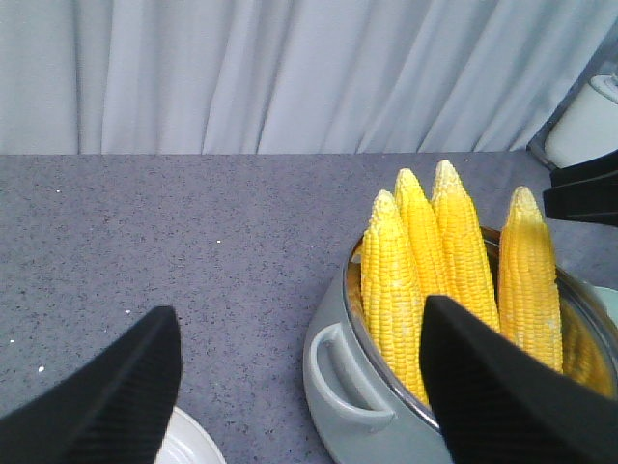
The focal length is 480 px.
Specify the displacement of the fingertips to the white plate at [187, 444], resolved along the gripper's left-right, up-down and forward-back axes.
Left: 0.078 m, down: 0.220 m and forward: 0.169 m.
What about the corn at [528, 300], within 0.18 m of the jaw tips? True or false?
False.
